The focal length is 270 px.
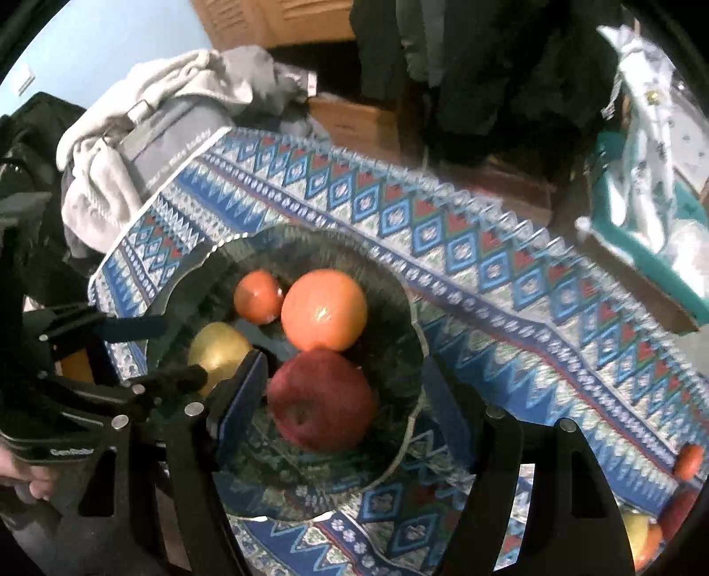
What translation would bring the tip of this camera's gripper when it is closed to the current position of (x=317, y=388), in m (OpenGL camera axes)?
(-0.016, -0.025, -0.028)

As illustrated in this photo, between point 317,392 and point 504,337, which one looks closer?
point 317,392

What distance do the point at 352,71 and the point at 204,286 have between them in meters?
0.79

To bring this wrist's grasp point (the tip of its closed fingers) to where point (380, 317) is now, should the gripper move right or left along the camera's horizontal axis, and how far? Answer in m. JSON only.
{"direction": "right", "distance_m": 0.027}

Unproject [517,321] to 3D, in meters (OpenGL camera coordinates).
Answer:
(0.138, -0.028, -0.183)

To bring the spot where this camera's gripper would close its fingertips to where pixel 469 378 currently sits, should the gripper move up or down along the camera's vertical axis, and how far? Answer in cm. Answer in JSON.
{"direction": "down", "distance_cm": 3.2}

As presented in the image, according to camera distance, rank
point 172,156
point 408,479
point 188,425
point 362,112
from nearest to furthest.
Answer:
point 188,425 → point 408,479 → point 172,156 → point 362,112

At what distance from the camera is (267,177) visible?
1.084ft

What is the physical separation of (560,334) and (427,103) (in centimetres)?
47.0

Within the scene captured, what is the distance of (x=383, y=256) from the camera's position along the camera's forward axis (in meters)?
0.26

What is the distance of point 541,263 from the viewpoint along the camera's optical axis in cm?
19.6

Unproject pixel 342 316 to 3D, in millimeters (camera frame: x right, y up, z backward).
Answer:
(0, -21, -188)

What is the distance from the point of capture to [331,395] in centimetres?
15.5

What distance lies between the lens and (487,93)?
290mm

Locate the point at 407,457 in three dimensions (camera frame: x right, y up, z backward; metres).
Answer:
(0.046, -0.123, -0.166)

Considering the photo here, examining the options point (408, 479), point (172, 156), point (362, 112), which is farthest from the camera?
point (362, 112)

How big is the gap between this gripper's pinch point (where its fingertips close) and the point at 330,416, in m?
0.05

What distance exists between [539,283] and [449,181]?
48.9 centimetres

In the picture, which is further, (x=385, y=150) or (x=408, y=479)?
(x=385, y=150)

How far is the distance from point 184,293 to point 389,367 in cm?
20.9

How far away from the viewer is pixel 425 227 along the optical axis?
0.810 feet

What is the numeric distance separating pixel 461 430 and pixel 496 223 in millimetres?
214

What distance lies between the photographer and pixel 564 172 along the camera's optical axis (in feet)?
1.38

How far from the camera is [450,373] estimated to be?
0.296ft

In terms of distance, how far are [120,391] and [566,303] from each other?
29.5cm

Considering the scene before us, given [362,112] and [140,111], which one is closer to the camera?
[140,111]

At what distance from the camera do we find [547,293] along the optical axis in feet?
0.58
